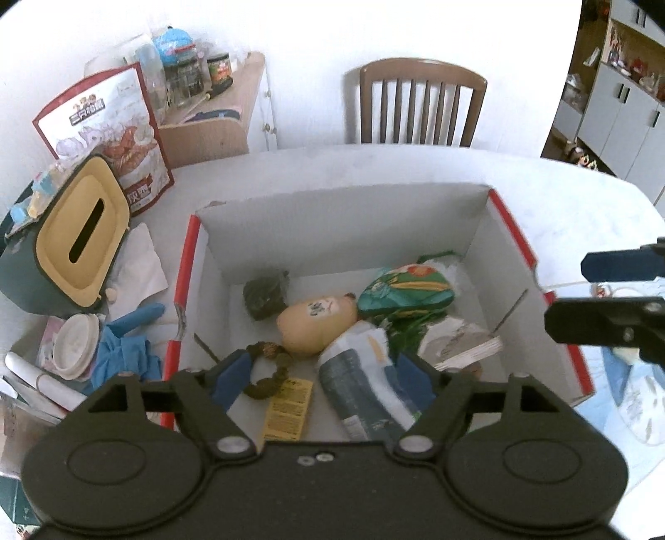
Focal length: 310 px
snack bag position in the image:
(107, 120)
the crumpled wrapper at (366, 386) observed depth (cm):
22.1
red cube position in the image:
Not visible
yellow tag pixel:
(289, 408)
